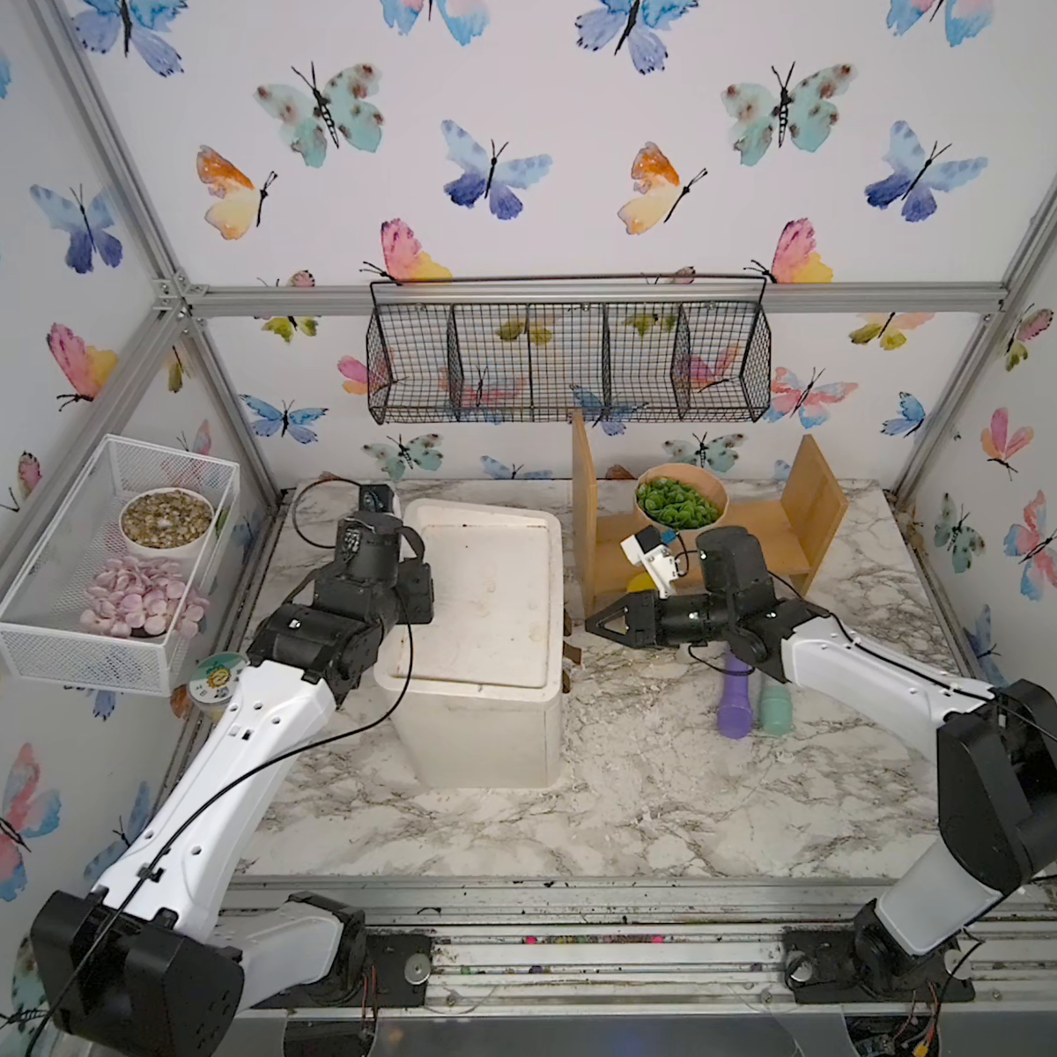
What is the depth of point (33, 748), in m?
0.72
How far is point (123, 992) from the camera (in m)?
0.37
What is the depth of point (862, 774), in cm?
90.4
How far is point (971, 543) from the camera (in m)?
1.08
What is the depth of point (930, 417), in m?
1.14
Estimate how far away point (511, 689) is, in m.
0.70
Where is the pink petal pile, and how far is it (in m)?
(128, 595), 0.636 m
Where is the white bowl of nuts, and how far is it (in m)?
(161, 521), 0.736 m
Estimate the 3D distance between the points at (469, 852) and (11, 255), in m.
0.84
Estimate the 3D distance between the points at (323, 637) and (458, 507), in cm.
35.2
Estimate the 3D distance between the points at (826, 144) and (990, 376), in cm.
45.4
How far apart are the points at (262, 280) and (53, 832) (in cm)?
75.1
